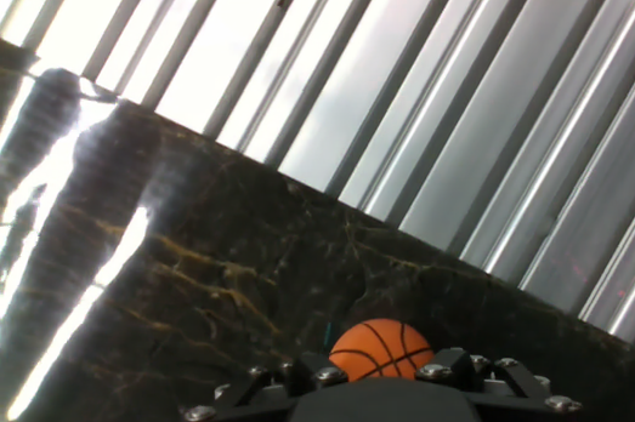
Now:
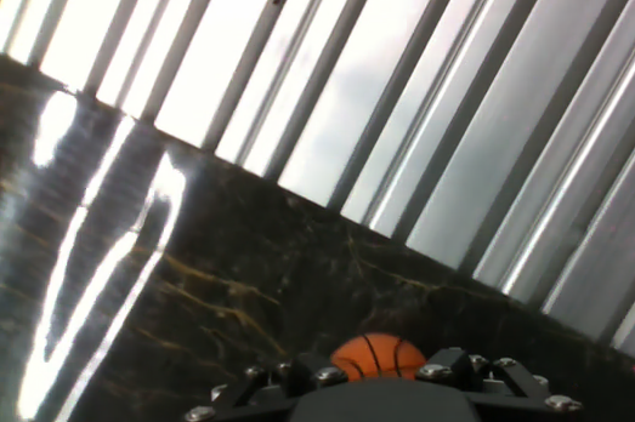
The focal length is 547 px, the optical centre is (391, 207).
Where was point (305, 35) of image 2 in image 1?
[310, 34]
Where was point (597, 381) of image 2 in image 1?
[567, 351]
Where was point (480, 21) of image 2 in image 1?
[469, 31]
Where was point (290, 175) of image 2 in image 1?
[291, 163]
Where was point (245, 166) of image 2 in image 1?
[246, 153]
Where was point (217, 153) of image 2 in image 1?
[219, 140]
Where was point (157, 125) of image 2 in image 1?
[158, 112]
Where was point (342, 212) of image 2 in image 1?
[340, 198]
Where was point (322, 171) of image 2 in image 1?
[321, 161]
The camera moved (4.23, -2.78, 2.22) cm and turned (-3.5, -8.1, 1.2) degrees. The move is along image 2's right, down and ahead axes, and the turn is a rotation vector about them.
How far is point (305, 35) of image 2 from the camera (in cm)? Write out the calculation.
In image 1: (310, 34)
Lens distortion: small
Without the rotation = (310, 34) rotated by (3.5, 8.1, -1.2) degrees = (383, 0)
Disparity in x = 383 - 305 = 78 px
Pixels from centre = 383 - 391 = -8 px
Depth = (focal length × move right - pixels from centre × move ahead) / disparity = (547 × 4.23 - (-8) × 2.22) / 78 = (2313.81 - (-17.76)) / 78 = 2331.57 / 78 = 29.9 cm
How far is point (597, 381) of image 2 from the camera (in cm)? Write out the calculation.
In image 1: (567, 351)
Lens distortion: small
Without the rotation = (567, 351) rotated by (3.5, 8.1, -1.2) degrees = (657, 318)
Disparity in y = 318 - 381 = -63 px
Pixels from centre = 318 - 207 = 111 px
Depth = (focal length × move down - pixels from centre × move ahead) / disparity = (547 × (-2.78) - 111 × 2.22) / (-63) = (-1520.66 - 246.42) / (-63) = -1767.08 / (-63) = 28.0 cm
